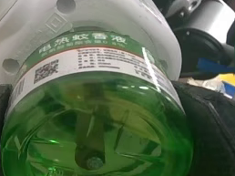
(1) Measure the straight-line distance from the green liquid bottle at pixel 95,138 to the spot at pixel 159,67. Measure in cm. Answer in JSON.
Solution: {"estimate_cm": 2.4}
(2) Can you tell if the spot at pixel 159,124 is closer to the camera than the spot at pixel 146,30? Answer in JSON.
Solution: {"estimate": true}
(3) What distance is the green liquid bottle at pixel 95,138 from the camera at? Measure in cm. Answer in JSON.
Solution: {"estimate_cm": 8.2}
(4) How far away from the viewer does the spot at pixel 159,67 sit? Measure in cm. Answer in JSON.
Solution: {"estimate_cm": 9.1}
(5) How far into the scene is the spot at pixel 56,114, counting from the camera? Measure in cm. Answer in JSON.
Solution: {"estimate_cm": 7.7}
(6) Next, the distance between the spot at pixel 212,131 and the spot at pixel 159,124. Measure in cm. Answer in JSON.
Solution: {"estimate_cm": 1.1}
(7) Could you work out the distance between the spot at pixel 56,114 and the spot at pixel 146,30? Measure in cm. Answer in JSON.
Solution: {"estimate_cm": 4.7}
